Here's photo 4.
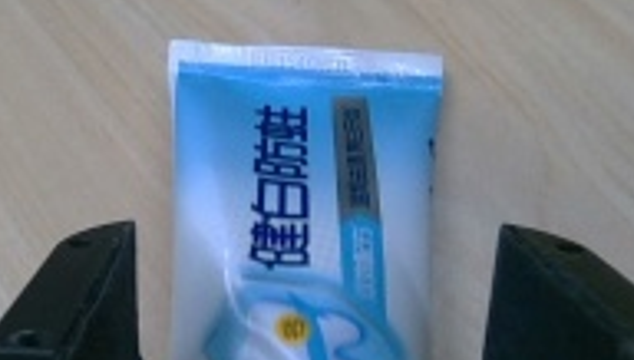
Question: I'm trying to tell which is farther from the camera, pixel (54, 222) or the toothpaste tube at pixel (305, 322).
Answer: pixel (54, 222)

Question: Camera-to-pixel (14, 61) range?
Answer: ~17.0 cm

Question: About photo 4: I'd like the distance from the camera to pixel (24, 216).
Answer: ~15.0 cm

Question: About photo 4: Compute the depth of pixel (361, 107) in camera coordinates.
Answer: ~14.7 cm

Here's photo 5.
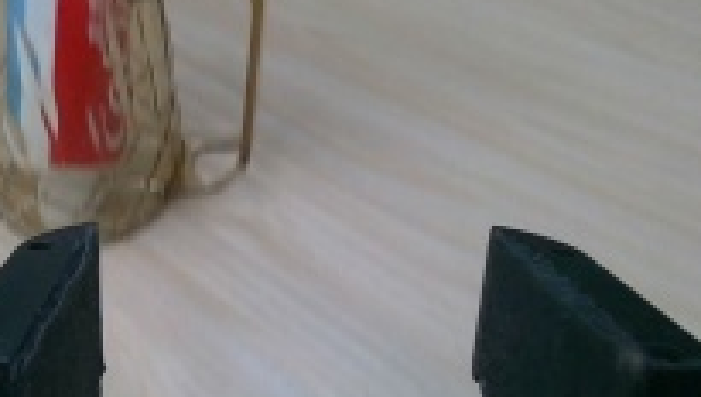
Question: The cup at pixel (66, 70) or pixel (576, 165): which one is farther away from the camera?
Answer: pixel (576, 165)

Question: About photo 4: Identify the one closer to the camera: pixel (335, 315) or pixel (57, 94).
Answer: pixel (335, 315)

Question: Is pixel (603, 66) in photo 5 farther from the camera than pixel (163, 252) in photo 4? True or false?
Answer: true

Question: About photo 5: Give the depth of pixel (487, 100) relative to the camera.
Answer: ~29.9 cm

